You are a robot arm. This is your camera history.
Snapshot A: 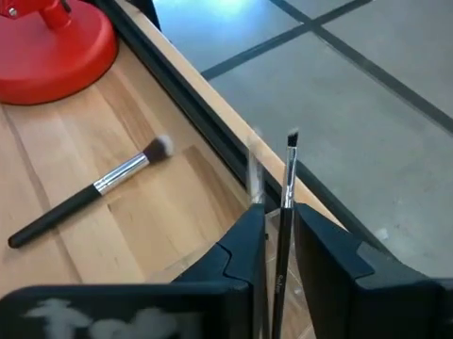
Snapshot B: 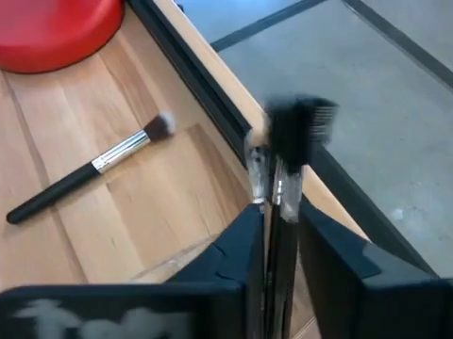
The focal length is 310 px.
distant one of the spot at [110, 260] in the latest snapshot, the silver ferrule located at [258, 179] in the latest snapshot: The spot at [110, 260] in the latest snapshot
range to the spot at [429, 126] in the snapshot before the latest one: 1.27 metres
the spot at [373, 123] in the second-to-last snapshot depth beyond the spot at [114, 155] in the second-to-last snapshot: 1.03 metres
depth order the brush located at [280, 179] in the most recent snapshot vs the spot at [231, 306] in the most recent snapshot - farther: The brush located at [280, 179] in the most recent snapshot
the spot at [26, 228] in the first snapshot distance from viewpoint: 0.24 metres
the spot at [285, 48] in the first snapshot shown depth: 1.60 metres
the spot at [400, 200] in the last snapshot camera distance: 1.05 metres
